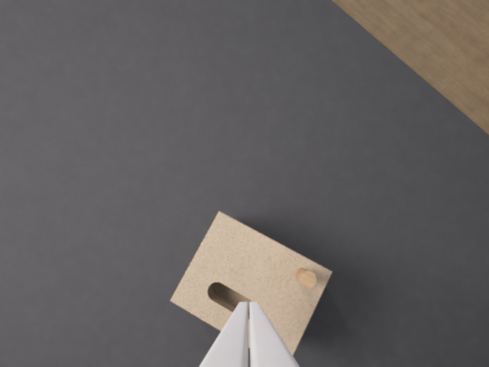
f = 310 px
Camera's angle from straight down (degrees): 12
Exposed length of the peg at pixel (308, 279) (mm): 31
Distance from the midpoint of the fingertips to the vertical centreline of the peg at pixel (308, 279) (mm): 39
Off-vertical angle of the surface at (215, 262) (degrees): 90
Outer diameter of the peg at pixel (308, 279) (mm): 10
